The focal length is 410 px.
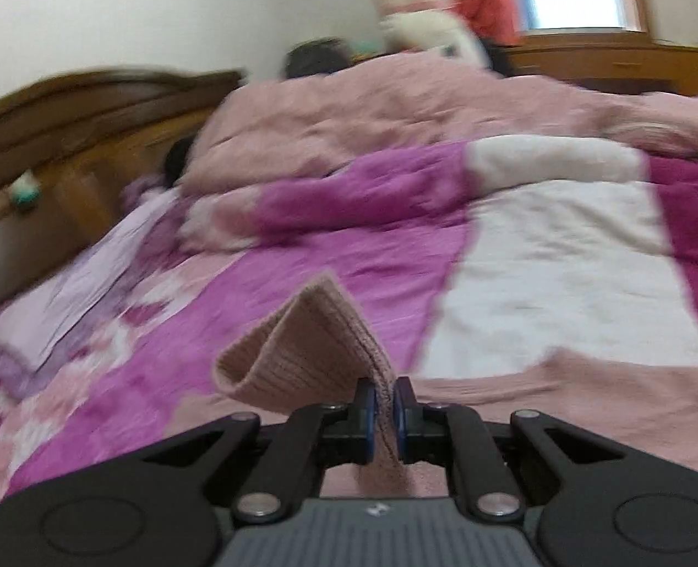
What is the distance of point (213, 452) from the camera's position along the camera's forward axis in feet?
0.24

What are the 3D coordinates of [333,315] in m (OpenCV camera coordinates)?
(-0.005, 0.010, 0.130)

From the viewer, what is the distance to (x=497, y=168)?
589mm

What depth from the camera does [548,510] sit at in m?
0.05

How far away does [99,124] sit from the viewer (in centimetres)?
122.2

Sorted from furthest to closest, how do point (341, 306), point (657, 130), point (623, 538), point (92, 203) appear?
point (92, 203), point (657, 130), point (341, 306), point (623, 538)

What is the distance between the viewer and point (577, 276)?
0.41 meters

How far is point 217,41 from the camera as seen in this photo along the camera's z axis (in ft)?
5.92

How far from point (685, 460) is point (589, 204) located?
38.3cm

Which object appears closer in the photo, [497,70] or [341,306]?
[341,306]

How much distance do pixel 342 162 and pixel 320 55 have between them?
1.86 m

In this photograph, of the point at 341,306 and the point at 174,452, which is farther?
the point at 341,306

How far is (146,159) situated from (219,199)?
0.77 metres

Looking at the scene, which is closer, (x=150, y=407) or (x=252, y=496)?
(x=252, y=496)

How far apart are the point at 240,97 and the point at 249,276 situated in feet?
2.45

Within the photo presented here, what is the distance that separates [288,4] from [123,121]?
167.7 centimetres

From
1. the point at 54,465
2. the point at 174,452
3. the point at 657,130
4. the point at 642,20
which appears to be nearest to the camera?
the point at 174,452

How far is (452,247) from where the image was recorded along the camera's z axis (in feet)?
1.84

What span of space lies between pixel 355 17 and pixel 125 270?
2.41 meters

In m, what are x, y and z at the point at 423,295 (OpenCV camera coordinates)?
(0.088, 0.014, 0.479)

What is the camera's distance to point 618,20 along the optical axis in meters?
1.78

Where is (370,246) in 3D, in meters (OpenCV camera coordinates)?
(0.033, -0.057, 0.623)

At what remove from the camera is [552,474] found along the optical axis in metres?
0.06
